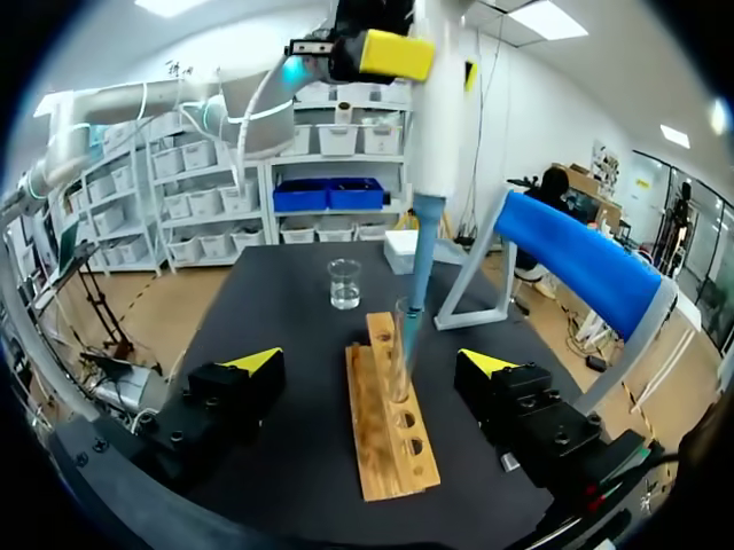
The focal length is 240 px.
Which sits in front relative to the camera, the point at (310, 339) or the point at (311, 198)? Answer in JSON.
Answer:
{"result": "point at (310, 339)"}
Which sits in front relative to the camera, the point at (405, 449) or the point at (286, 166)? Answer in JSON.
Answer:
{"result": "point at (405, 449)"}
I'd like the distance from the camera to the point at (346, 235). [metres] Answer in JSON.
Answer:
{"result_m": 2.04}
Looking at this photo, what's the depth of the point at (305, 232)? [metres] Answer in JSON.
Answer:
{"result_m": 1.95}
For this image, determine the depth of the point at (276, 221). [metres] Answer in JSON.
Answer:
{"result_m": 1.85}
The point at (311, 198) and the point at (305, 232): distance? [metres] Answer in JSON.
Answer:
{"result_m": 0.33}
